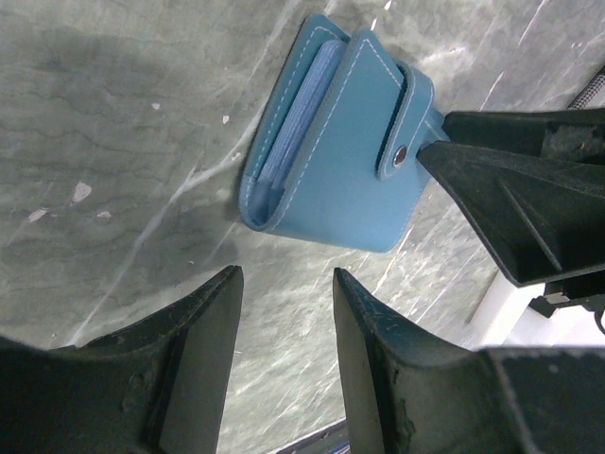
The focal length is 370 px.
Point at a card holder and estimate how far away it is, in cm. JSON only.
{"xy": [335, 177], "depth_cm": 14.1}
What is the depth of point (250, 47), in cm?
11.5
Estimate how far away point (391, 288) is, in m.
0.27
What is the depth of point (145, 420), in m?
0.06
